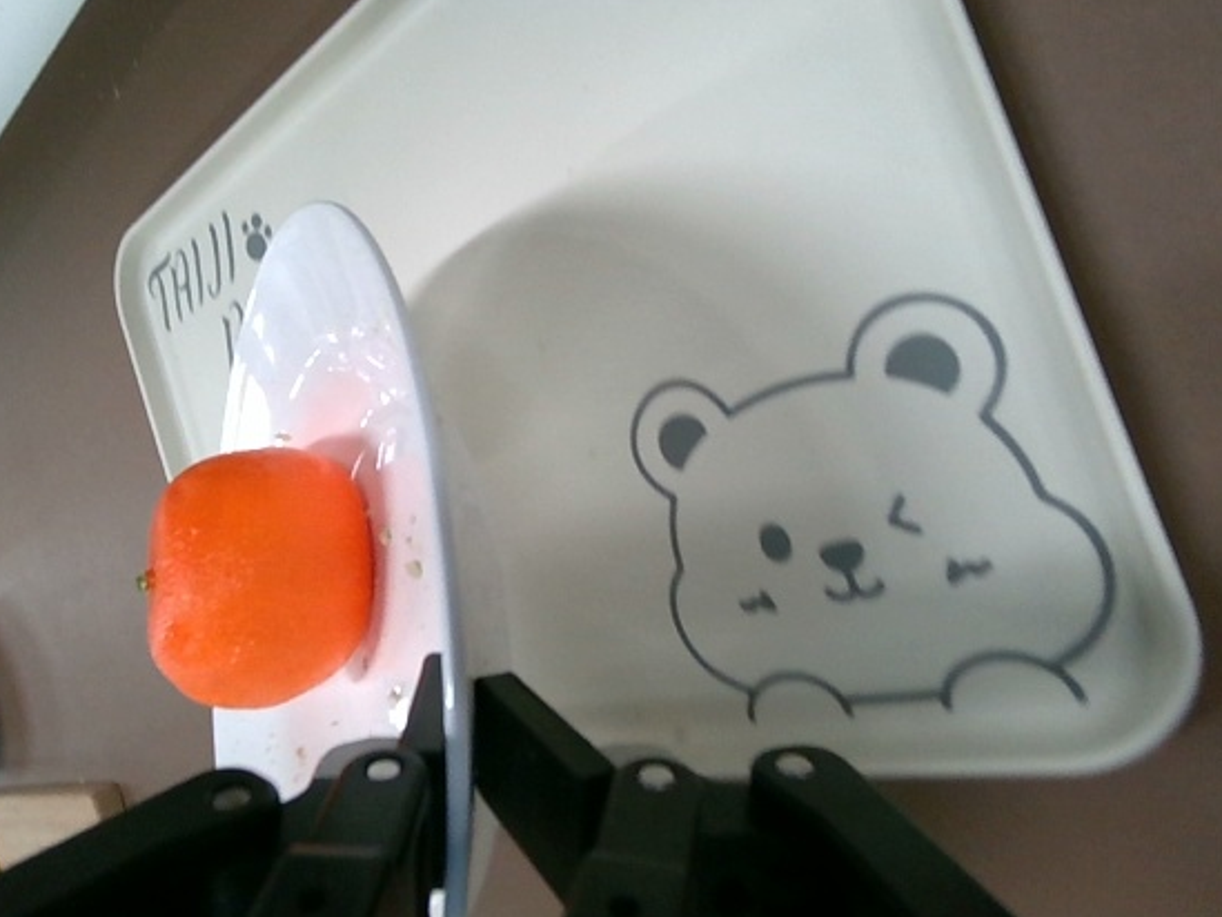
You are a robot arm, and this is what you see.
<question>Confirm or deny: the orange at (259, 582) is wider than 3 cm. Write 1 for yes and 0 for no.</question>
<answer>1</answer>
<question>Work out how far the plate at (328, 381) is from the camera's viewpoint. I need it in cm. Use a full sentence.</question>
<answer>The plate at (328, 381) is at a depth of 22.4 cm.</answer>
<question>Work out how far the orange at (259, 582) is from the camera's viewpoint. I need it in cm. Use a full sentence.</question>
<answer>Looking through the camera, the orange at (259, 582) is about 20.3 cm away.</answer>
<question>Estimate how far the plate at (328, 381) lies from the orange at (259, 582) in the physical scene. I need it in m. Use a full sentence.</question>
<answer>The plate at (328, 381) lies at a distance from the orange at (259, 582) of about 0.053 m.</answer>
